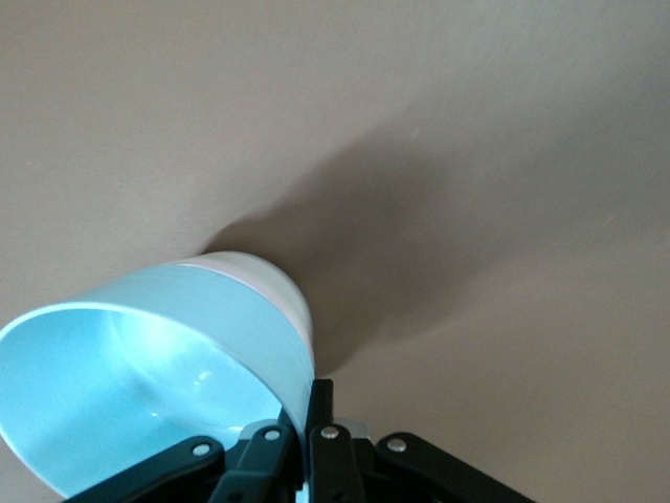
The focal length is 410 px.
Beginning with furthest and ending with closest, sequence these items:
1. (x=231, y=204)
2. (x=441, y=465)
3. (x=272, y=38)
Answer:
(x=231, y=204), (x=272, y=38), (x=441, y=465)

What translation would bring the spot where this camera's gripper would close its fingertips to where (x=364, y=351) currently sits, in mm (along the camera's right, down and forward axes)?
(29, 4, 101)

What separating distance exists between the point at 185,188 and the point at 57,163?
0.289 ft

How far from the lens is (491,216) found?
22.4 centimetres

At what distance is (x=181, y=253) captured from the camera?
0.852ft

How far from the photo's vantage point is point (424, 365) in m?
0.261

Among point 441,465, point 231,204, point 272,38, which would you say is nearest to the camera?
point 441,465

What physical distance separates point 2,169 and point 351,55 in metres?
0.238

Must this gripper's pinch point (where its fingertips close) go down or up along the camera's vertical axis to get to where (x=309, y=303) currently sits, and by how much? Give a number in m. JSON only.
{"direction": "up", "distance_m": 0.028}

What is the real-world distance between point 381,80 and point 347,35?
0.028 m

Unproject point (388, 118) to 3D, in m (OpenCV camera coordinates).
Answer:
(0.027, -0.072, 0.216)

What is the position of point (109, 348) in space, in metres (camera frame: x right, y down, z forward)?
(-0.096, 0.040, 0.169)

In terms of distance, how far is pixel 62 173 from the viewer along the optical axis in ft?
0.840

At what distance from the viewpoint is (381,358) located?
265mm

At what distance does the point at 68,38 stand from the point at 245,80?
0.347ft

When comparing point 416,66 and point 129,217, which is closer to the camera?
point 416,66

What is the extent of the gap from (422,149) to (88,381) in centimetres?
19.0

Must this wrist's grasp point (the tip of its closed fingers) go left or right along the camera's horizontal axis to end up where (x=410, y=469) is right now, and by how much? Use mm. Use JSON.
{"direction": "right", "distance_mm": 29}

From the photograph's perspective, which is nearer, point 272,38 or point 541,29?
point 541,29

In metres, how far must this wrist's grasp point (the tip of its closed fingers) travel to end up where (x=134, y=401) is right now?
0.080

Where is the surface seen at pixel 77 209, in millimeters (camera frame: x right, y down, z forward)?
(-170, -29, 263)

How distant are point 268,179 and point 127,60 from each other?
103mm

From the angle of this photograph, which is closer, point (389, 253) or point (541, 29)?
point (541, 29)

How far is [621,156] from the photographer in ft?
0.665

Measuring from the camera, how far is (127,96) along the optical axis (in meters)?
0.233

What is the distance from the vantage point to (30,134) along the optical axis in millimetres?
251

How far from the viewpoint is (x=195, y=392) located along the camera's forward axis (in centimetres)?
18.8
